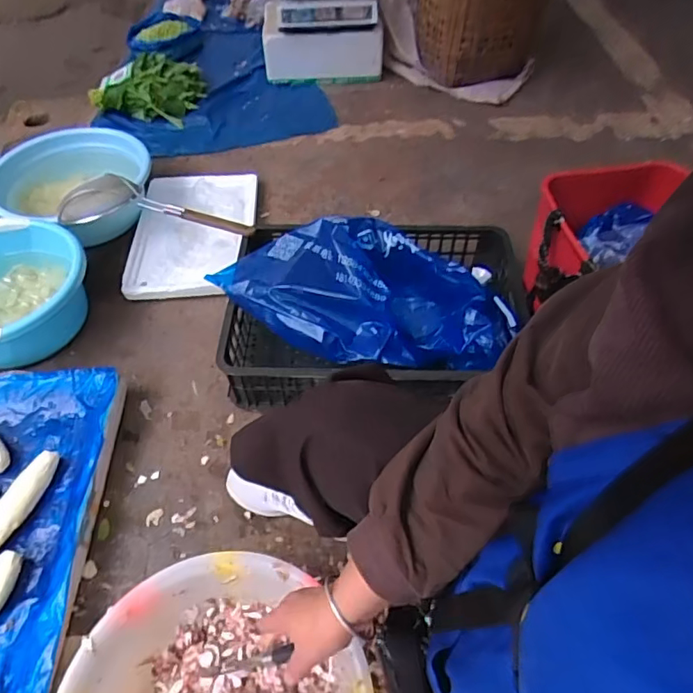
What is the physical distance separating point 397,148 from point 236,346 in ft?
3.078

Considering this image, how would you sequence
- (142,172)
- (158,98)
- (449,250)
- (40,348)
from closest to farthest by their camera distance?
(40,348) < (449,250) < (142,172) < (158,98)

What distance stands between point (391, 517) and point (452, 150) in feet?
4.741

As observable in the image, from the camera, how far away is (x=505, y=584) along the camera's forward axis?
34.0 centimetres

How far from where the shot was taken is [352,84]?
1.891 meters

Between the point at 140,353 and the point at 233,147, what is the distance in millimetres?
875

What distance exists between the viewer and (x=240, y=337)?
107.6cm

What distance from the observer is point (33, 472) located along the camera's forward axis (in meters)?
0.867

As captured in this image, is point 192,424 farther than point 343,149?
No

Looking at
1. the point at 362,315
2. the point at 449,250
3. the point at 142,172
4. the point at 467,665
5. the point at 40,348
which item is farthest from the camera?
the point at 142,172

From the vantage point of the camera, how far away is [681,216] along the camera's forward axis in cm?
22.4

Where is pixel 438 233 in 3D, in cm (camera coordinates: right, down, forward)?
(20.9, -25.6, 116.1)

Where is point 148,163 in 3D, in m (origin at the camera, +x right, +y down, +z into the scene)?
(-0.543, -0.501, 1.405)

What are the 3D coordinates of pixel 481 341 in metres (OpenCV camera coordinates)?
(0.247, -0.008, 0.936)

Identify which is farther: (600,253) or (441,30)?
(441,30)

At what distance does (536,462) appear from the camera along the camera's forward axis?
359mm

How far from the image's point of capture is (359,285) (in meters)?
0.939

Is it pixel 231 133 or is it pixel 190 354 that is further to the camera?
pixel 231 133

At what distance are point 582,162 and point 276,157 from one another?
96.4 cm

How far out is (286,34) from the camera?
176.3 centimetres

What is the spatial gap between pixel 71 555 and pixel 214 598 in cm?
23.0

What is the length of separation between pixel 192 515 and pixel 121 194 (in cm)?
71.9

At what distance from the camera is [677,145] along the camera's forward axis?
5.428 ft
